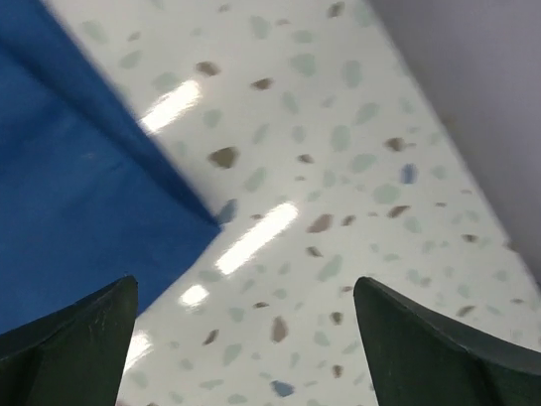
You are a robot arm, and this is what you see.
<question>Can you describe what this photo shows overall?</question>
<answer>A blue cloth lies at the left on a pale surface speckled with brown, green and blue chips, with bright reflections of light on it. Two dark gripper fingers reach in from the bottom corners, and a plain grey area fills the upper right.</answer>
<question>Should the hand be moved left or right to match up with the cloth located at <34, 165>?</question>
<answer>left</answer>
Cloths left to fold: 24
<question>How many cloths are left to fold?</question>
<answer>24 cloths.</answer>
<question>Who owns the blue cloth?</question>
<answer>The photo can't tell me that.</answer>
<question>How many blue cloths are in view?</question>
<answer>One blue cloth.</answer>
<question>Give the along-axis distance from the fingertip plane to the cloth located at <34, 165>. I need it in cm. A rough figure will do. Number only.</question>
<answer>11</answer>
